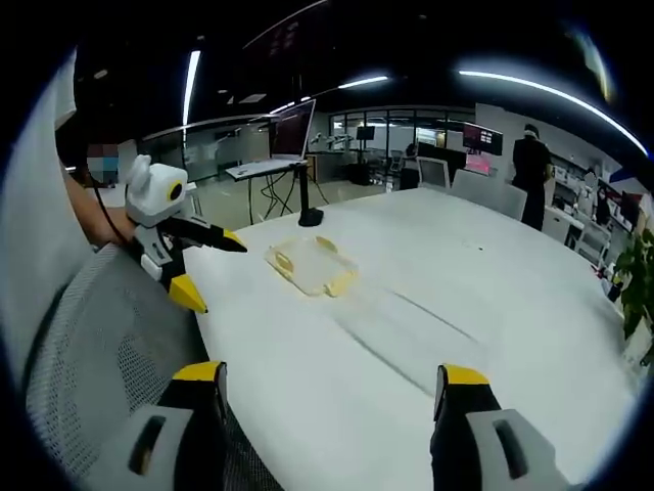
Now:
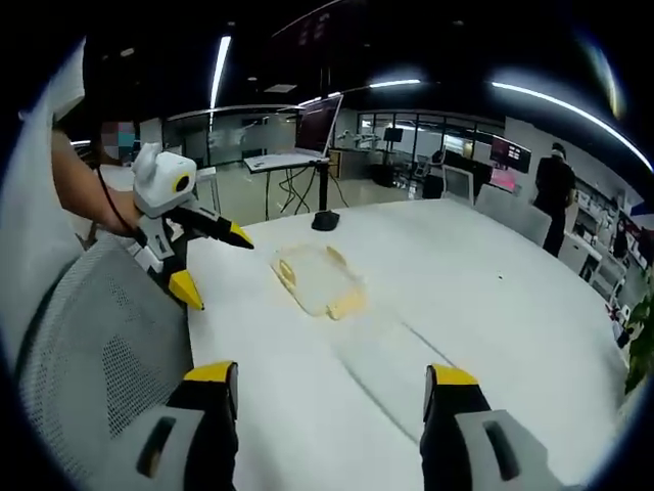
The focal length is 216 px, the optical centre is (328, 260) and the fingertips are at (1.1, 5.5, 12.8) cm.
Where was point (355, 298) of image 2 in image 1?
[349, 278]
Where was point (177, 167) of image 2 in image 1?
[170, 175]
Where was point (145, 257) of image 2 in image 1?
[145, 263]
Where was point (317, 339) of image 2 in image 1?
[319, 314]
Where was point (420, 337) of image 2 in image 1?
[414, 303]
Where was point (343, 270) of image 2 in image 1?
[335, 257]
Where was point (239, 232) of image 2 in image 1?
[232, 237]
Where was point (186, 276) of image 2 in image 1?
[186, 280]
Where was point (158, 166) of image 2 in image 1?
[152, 175]
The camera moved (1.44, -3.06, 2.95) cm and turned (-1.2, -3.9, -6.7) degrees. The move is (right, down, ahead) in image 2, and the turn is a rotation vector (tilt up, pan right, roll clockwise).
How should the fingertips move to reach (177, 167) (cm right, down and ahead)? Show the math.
In image 1: (170, 175)
Lens distortion: too large to triangulate
Depth by eye ≈ 18.3 cm
Right of the camera ≈ -17.1 cm
Down from the camera ≈ -10.6 cm
From the fingertips = (right, down, depth) - fingertips = (-17.1, -10.6, 18.3) - (1.1, 5.5, 12.8) = (-18.2, -16.1, 5.5) cm
Between the fingers? no
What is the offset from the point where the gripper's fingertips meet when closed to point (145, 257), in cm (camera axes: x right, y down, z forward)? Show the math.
In image 1: (145, 263)
Lens distortion: too large to triangulate
Depth by eye ≈ 18.6 cm
Right of the camera ≈ -21.5 cm
Down from the camera ≈ -0.4 cm
From the fingertips = (right, down, depth) - fingertips = (-21.5, -0.4, 18.6) - (1.1, 5.5, 12.8) = (-22.6, -5.9, 5.8) cm
Between the fingers? no
